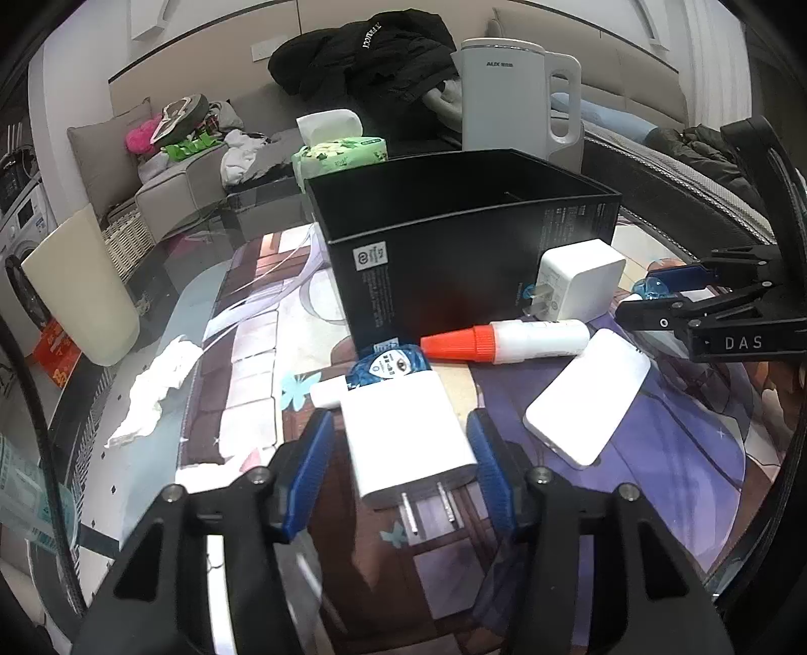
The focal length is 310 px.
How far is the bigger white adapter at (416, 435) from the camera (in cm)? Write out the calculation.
Physical span ≈ 4.0 cm
Edge pixels: (350, 453), (459, 424)
Span in the image = √((459 - 350)² + (453 - 424)²) = 113 px
Distance from the camera = focal length × physical span / span in the image = 310 × 4.0 / 113 = 11.0 cm
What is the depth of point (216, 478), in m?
0.117
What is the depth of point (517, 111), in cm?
34.1
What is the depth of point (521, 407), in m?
0.134
